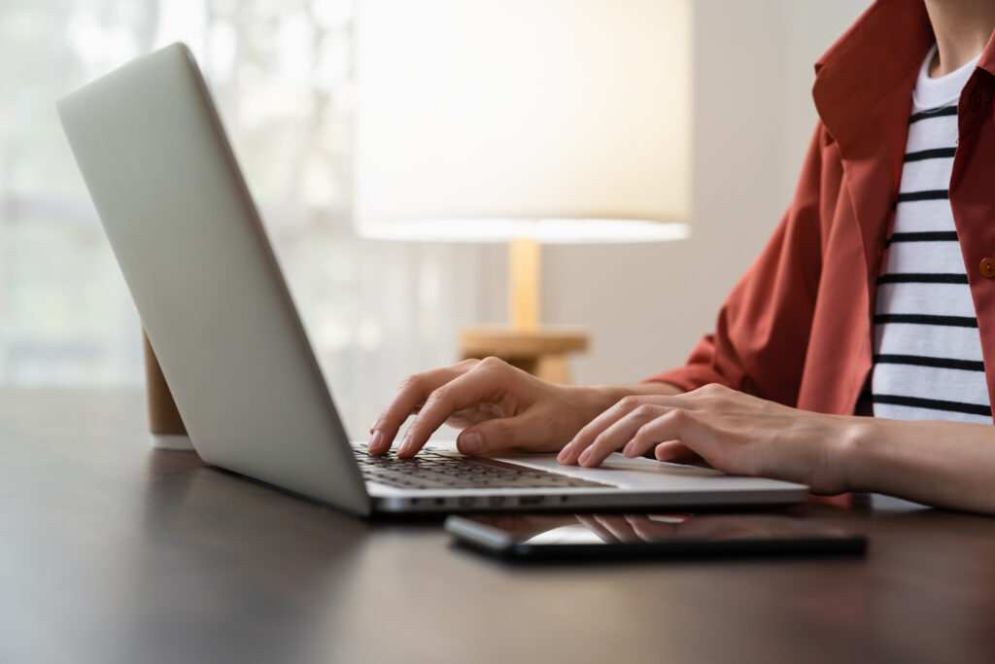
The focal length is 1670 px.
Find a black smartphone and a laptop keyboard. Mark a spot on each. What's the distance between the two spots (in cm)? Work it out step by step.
Black smartphone: pixel (651, 537), depth ≈ 61.9 cm
Laptop keyboard: pixel (458, 472), depth ≈ 75.0 cm
Offset in the image plane ≈ 7.6 cm
Depth offset = 75.0 − 61.9 = 13.1 cm
Total distance = √(offset in the image plane² + depth offset²) = √(7.6² + 13.1²) = 15.1 cm
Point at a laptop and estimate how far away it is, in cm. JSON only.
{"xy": [266, 342], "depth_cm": 67.4}
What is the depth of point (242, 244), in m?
0.67
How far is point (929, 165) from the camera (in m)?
1.11
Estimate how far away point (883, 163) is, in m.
1.12
